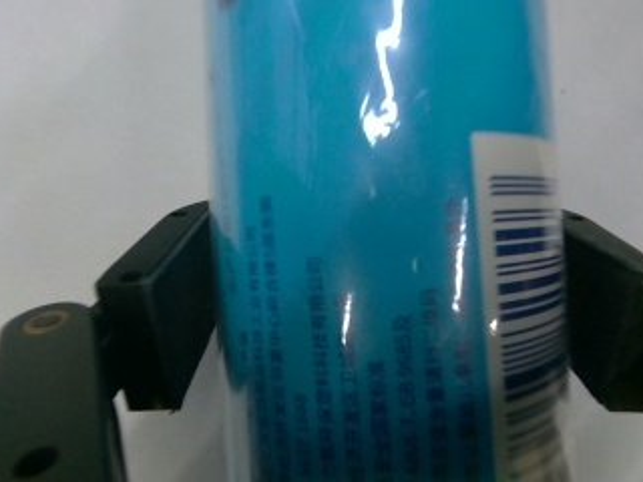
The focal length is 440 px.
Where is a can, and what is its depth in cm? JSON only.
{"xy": [388, 231], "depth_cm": 6.2}
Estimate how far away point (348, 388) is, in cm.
6.2
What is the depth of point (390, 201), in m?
0.062
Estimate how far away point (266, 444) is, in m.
0.066
